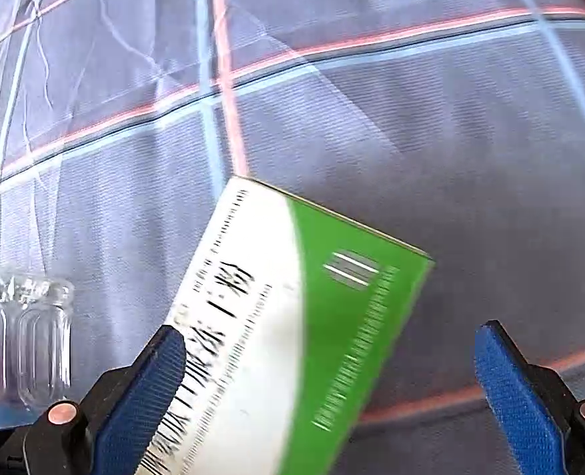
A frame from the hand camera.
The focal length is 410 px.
From the lens, the spot at (x=146, y=26) is about 22 cm away.
The carton at (x=269, y=378) is at a depth of 13 cm.
The distance separating the carton at (x=269, y=378) and the spot at (x=433, y=175) is roughly 10 cm.
From where the picture was taken, the bottle at (x=9, y=344) is about 19 cm away.
When the spot at (x=74, y=152) and the spot at (x=302, y=189) are compared by camera distance, the farther is the spot at (x=74, y=152).
